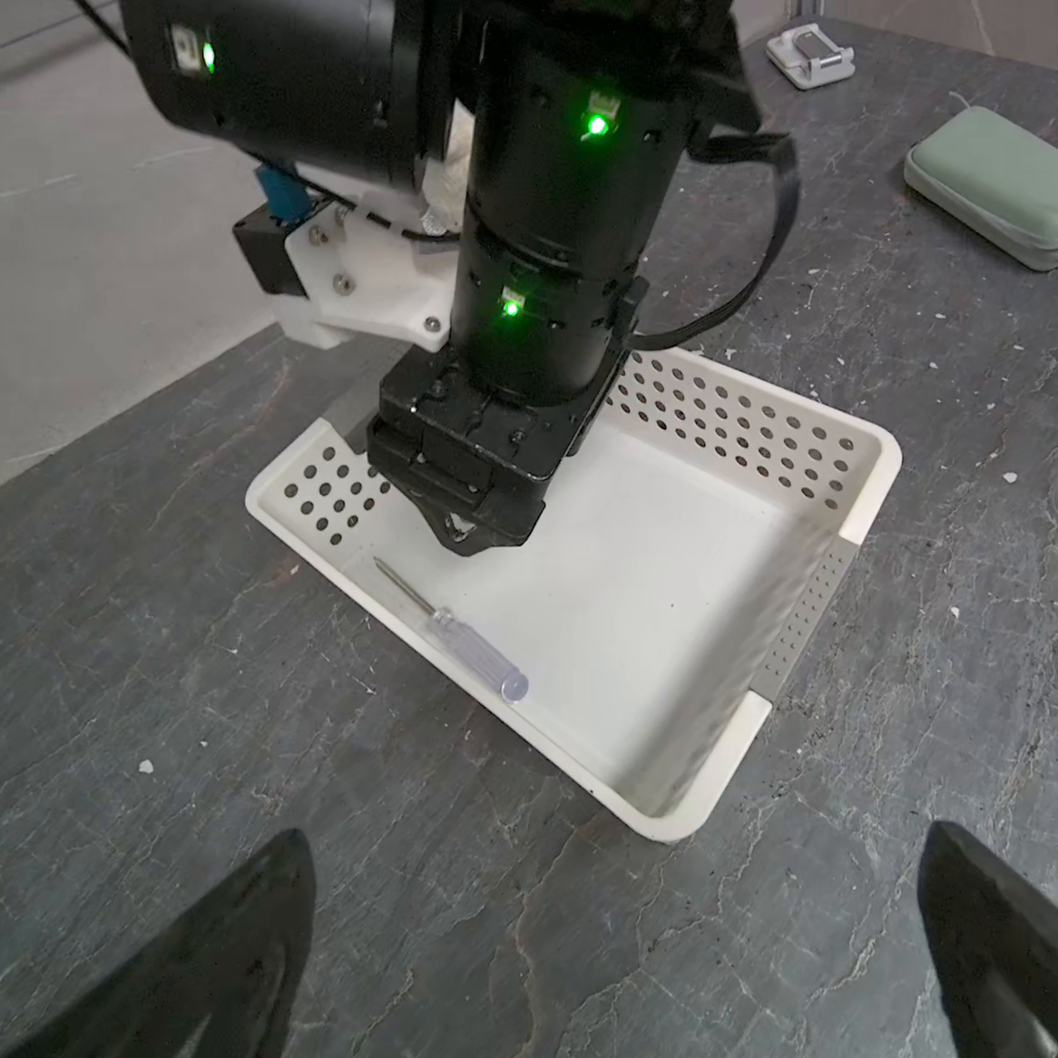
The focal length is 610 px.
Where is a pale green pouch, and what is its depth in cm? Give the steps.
Location: (1014, 187)
Opposite edges: (984, 236), (1044, 141)
Apparent size = √((1044 - 984)² + (236 - 141)²) = 112 px
Actual size ≈ 8.7 cm
Depth = focal length × actual size / apparent size = 610 × 8.7 / 112 = 47.4 cm
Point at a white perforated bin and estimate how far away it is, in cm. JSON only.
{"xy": [663, 592], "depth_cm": 36.3}
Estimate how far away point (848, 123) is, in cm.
61.4
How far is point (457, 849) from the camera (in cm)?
30.2
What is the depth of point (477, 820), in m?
0.309
